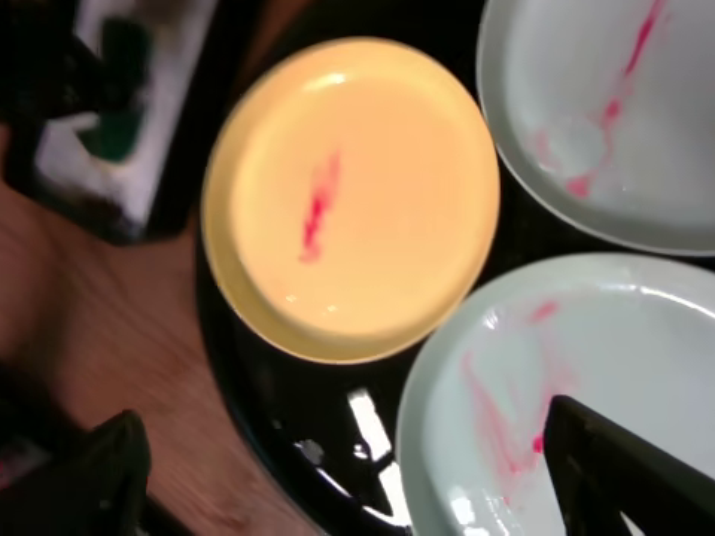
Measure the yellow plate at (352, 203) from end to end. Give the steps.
Actual span ≈ 18.4 cm
Edges: (350, 39), (350, 362)
Span in the image = 362 - 39 = 323 px
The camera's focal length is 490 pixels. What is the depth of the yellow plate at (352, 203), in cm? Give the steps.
Depth = focal length * actual span / span in the image = 490 * 18.4 / 323 = 27.9 cm
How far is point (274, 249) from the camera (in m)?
0.309
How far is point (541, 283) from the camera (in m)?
0.232
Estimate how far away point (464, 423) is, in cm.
24.7
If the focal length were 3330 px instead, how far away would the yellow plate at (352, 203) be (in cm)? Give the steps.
Depth = focal length * actual span / span in the image = 3330 * 18.4 / 323 = 189.7 cm
